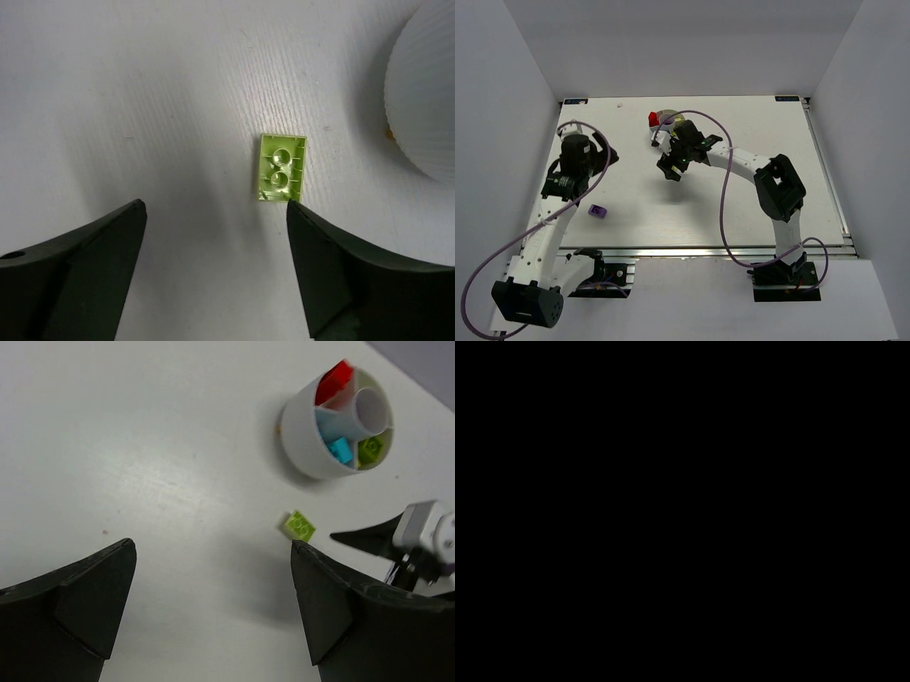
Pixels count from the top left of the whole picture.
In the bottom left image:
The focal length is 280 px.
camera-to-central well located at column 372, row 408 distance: 376 millimeters
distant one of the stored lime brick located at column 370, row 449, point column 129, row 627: the stored lime brick located at column 370, row 449
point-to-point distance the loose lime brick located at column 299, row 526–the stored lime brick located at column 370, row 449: 150 millimeters
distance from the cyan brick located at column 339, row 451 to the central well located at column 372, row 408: 80 millimeters
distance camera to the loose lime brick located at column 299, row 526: 420 millimeters
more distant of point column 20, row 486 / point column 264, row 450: point column 264, row 450
